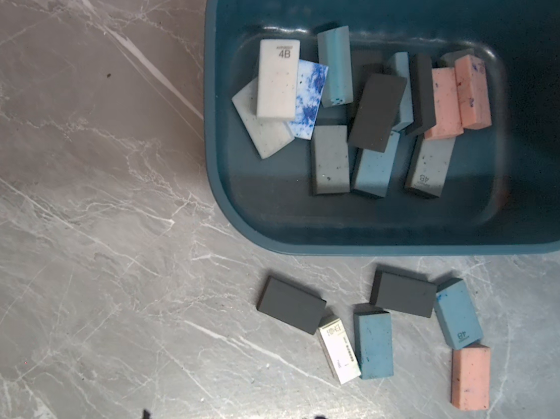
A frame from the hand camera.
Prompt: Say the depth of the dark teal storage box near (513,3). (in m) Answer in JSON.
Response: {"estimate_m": 0.221}

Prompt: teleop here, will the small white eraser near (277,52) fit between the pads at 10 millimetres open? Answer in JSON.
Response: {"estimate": false}

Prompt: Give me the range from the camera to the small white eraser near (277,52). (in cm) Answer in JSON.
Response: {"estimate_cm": 20.8}

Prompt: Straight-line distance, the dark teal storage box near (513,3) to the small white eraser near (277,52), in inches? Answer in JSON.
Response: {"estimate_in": 6.3}

